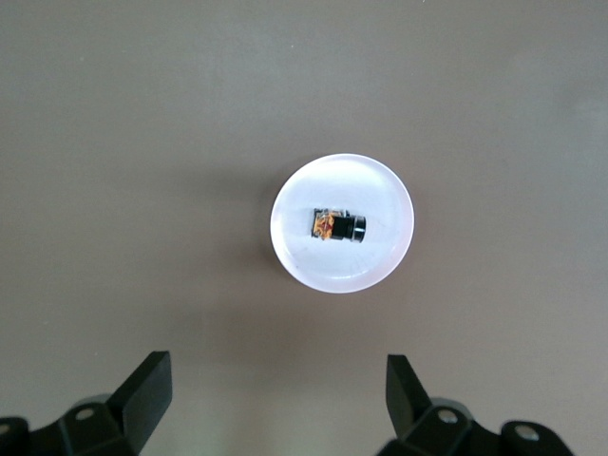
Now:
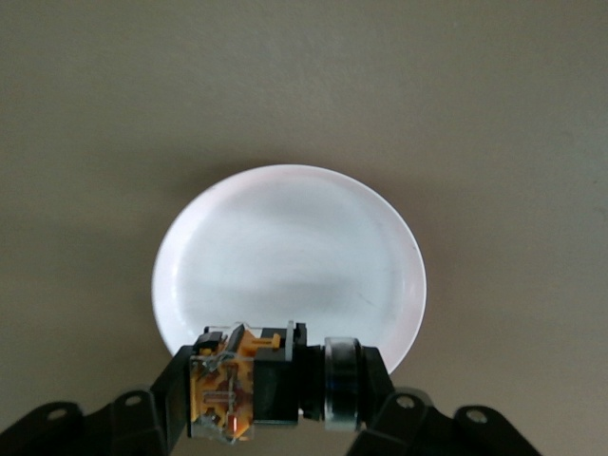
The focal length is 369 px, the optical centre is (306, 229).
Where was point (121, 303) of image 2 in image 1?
[248, 239]
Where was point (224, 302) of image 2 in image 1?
[305, 233]
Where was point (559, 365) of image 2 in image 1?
[494, 254]
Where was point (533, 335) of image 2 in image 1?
[477, 238]
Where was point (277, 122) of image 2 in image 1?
[328, 133]
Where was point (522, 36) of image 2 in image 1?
[449, 78]
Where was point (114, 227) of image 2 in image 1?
[244, 196]
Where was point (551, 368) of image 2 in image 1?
[490, 257]
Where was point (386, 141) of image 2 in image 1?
[384, 137]
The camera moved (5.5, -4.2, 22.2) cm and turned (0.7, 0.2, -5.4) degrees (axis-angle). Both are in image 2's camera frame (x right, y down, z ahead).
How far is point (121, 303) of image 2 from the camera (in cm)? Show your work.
Match in image 1: (248, 239)
Lens distortion: small
With the camera's turn undone = (248, 239) rotated by (-0.7, -0.2, 5.4) degrees = (246, 238)
Shift in x = 246 − 121 = 125 px
Pixels from centre = 246 − 306 = -60 px
Depth = (focal length × move right − pixels from centre × move ahead) ÷ shift = (369 × 5.5 − (-60) × 22.2) ÷ 125 = (2029.5 − (-1332)) ÷ 125 = 3361.5 ÷ 125 = 26.9 cm
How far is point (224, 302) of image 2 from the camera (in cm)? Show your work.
Match in image 1: (305, 233)
Lens distortion: small
With the camera's turn undone = (305, 233) rotated by (-0.7, -0.2, 5.4) degrees = (303, 237)
Shift in x = 303 − 224 = 79 px
Pixels from centre = 303 − 306 = -3 px
Depth = (focal length × move right − pixels from centre × move ahead) ÷ shift = (369 × 5.5 − (-3) × 22.2) ÷ 79 = (2029.5 − (-66.6)) ÷ 79 = 2096.1 ÷ 79 = 26.5 cm
